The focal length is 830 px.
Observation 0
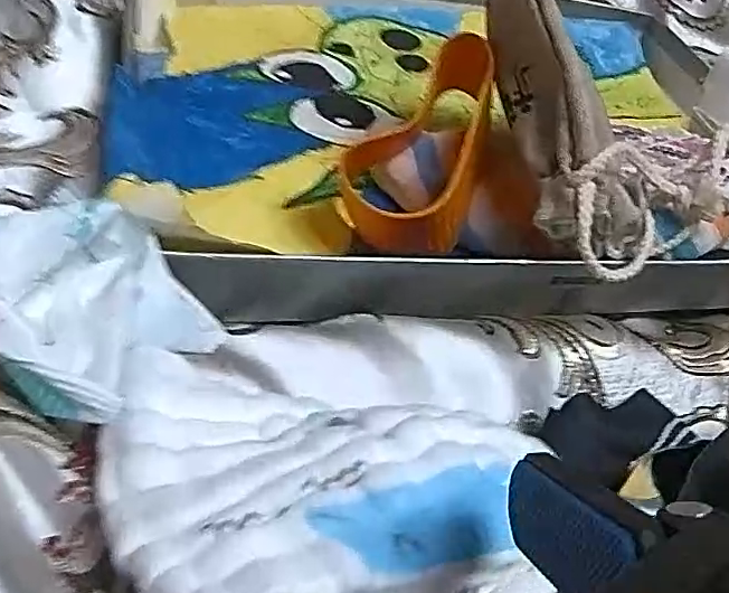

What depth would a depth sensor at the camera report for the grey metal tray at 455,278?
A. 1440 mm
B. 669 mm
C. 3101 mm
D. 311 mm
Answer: D.
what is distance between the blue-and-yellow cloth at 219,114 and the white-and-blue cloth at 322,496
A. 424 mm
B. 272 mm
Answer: B.
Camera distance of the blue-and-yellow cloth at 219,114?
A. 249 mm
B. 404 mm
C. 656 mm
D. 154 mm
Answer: B.
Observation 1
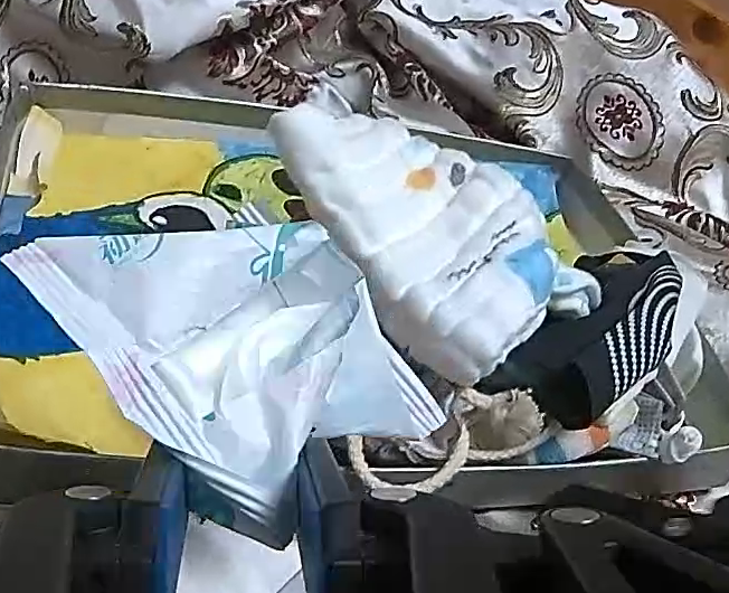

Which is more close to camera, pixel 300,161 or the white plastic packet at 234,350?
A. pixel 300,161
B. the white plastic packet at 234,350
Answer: B.
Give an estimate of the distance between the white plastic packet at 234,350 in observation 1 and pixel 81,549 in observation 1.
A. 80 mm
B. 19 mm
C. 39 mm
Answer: A.
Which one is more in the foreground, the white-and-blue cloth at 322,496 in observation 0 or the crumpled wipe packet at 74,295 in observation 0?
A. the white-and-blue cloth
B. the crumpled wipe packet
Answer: A.
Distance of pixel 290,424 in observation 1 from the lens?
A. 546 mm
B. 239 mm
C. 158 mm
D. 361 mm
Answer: C.
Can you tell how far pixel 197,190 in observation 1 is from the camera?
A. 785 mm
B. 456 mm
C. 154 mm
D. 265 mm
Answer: B.
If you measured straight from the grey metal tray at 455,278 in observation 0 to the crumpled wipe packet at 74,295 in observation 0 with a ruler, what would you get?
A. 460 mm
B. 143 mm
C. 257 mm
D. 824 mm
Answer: B.
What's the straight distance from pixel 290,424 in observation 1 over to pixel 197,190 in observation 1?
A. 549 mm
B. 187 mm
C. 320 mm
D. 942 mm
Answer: C.
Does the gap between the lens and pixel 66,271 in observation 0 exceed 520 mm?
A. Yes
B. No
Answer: B.
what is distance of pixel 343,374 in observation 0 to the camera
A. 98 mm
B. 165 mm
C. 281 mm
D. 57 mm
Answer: C.
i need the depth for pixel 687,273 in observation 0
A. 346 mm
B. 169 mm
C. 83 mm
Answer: A.
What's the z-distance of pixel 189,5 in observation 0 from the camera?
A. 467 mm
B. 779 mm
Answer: A.
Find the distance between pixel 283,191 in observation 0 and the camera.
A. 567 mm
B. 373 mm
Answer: B.
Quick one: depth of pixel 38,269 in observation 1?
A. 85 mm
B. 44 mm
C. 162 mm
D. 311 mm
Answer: C.
